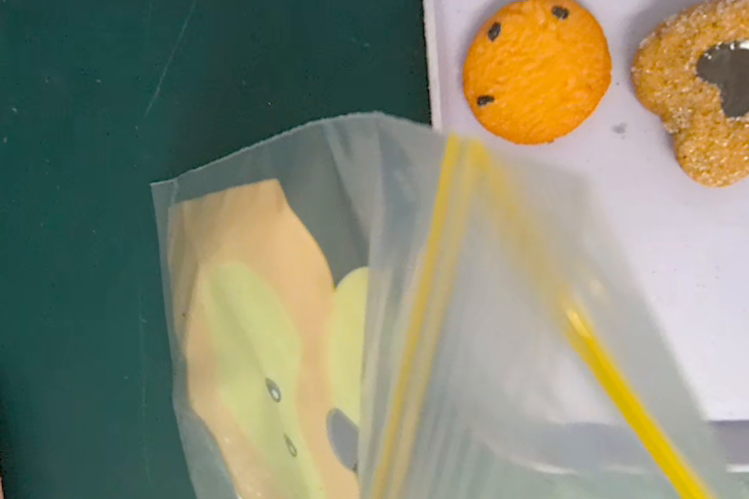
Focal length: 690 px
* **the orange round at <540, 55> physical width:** 4.3 centimetres
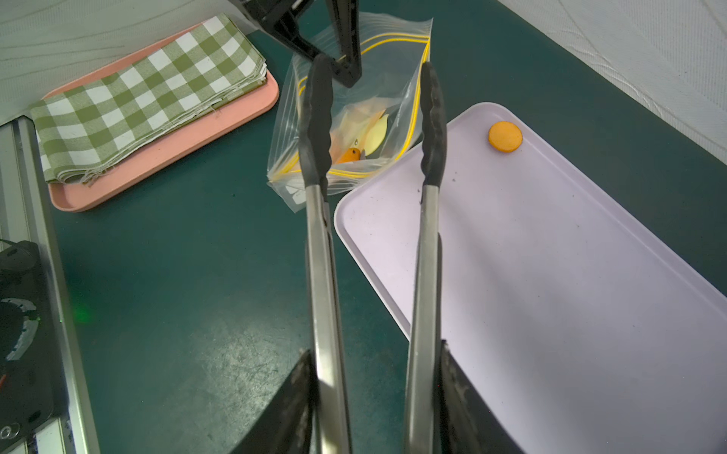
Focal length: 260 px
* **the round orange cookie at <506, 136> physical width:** 4.1 centimetres
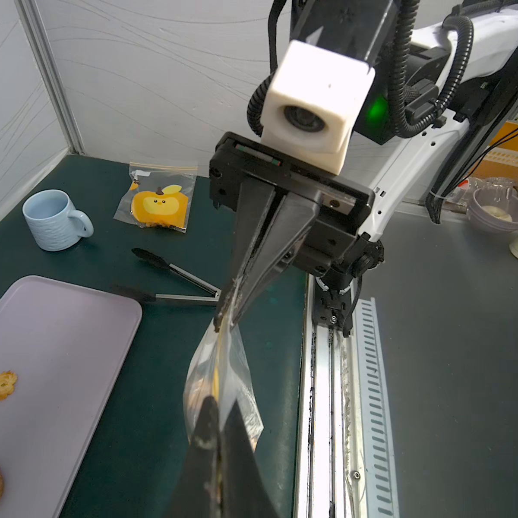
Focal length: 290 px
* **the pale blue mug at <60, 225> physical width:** 9.7 centimetres
